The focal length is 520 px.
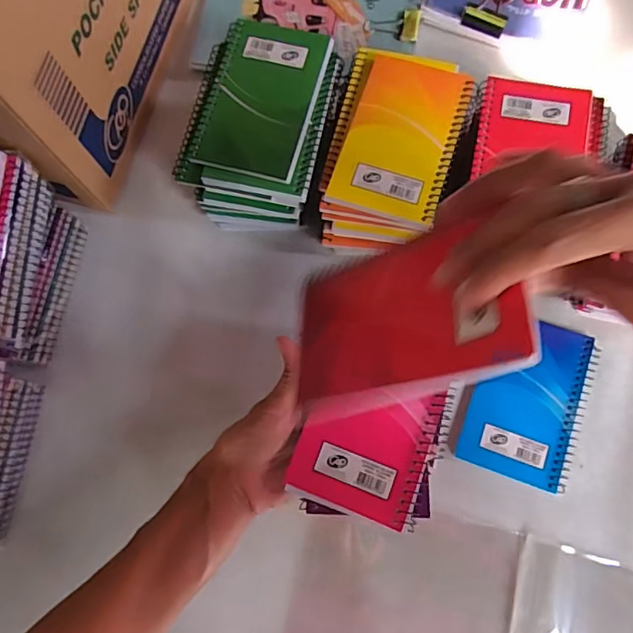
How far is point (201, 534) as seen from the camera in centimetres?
32.4

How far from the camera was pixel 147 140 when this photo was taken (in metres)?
0.51

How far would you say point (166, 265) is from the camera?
46.9 cm

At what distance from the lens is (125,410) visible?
0.44 metres

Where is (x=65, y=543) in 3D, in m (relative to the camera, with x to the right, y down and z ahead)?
(-0.197, 0.177, 0.407)

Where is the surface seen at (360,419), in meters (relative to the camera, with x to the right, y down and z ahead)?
(0.028, 0.067, 0.339)

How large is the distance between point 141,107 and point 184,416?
0.960ft

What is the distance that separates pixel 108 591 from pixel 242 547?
4.71 inches

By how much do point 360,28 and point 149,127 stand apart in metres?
0.23

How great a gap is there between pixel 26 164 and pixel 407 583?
16.91 inches

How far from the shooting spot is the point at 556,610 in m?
0.39

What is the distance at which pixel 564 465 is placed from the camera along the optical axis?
0.41 metres

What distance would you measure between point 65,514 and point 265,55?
1.318ft

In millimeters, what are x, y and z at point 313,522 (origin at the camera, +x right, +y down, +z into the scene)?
(-3, 159, 403)

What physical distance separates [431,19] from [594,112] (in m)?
0.20

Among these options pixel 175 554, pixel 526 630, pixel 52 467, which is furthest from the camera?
pixel 52 467

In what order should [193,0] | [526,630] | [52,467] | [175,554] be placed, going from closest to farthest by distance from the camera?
[175,554]
[526,630]
[52,467]
[193,0]

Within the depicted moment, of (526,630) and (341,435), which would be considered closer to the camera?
(341,435)

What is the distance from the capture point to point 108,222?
1.571ft

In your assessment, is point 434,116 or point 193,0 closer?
point 434,116

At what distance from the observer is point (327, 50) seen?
0.42 metres

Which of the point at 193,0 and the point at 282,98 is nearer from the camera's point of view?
the point at 282,98

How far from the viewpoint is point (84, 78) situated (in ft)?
1.31
